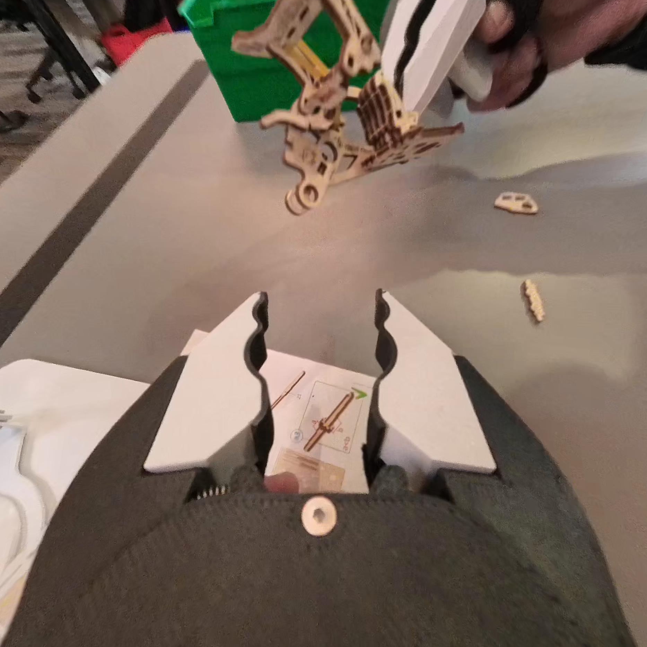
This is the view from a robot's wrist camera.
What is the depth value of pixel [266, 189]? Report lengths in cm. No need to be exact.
29 centimeters
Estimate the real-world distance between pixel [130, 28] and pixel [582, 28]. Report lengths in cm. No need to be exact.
284 centimeters
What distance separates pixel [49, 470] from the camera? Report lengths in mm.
181 millimeters
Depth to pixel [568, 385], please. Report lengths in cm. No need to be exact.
17 centimeters
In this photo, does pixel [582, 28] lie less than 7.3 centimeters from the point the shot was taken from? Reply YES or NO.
NO
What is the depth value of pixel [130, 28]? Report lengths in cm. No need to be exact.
184 centimeters
